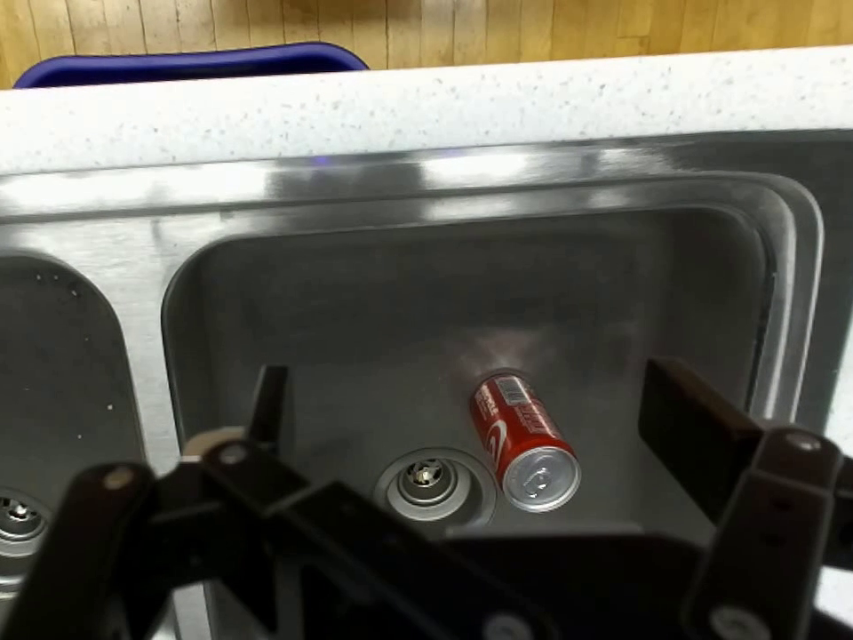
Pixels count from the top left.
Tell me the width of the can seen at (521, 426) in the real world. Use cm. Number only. 5.2
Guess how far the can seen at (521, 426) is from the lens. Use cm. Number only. 46.6
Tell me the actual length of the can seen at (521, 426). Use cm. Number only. 11.4
